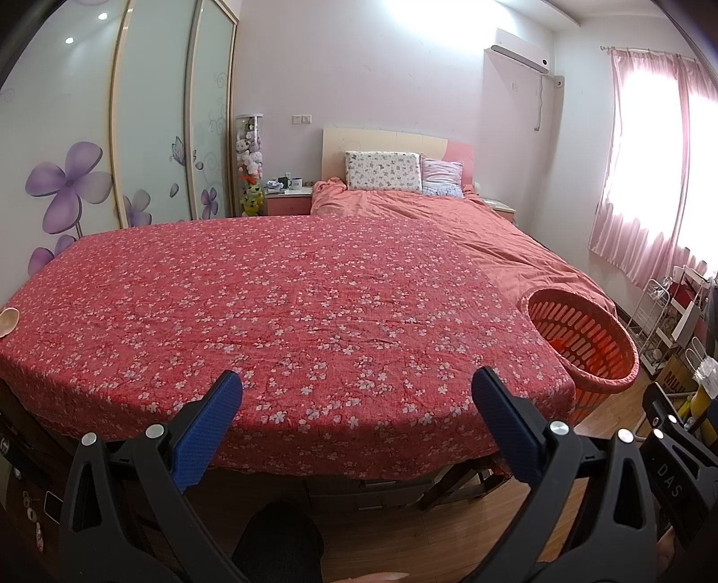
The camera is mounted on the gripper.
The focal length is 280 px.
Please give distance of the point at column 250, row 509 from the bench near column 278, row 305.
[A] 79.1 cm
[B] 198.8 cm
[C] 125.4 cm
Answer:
[A] 79.1 cm
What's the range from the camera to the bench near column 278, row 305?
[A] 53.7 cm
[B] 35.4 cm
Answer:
[B] 35.4 cm
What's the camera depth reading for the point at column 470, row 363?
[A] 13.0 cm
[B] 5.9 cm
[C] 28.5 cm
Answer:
[C] 28.5 cm
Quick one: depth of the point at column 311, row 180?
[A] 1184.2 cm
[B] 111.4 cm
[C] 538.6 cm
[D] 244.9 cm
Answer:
[D] 244.9 cm
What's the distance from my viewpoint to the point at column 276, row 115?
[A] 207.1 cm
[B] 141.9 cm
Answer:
[A] 207.1 cm
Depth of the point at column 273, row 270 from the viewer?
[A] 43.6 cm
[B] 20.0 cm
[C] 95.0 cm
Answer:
[A] 43.6 cm
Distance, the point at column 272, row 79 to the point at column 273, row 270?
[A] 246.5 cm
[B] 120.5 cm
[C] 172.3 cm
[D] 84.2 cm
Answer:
[A] 246.5 cm
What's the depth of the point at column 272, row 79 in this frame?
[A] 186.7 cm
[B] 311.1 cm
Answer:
[A] 186.7 cm
